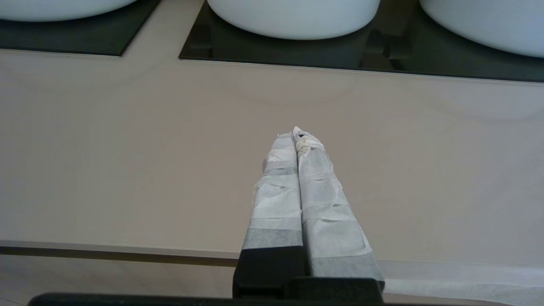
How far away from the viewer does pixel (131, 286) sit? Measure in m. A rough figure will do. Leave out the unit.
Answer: 0.22
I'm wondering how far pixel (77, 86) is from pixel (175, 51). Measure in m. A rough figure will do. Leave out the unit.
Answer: 0.13
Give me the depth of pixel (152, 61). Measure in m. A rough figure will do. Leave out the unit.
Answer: 0.38
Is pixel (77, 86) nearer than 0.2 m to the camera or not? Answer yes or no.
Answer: no
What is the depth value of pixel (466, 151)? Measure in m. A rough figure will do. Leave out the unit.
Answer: 0.30
